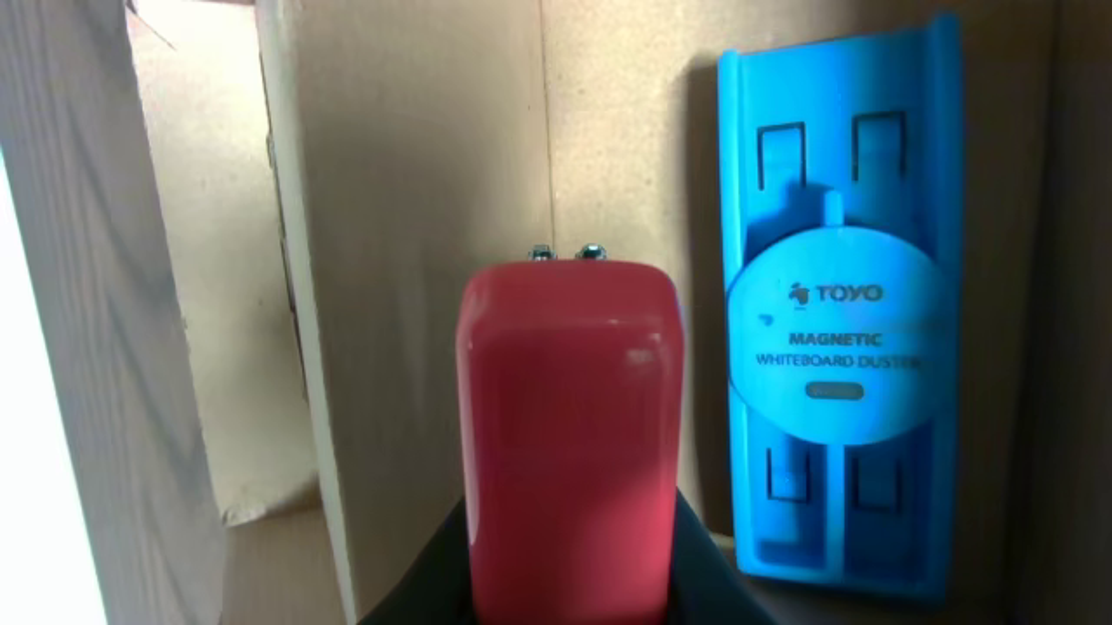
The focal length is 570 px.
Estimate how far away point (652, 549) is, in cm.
6.1
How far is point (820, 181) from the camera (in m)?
0.14
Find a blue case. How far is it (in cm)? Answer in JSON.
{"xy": [840, 110], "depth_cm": 13.6}
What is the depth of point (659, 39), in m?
0.16
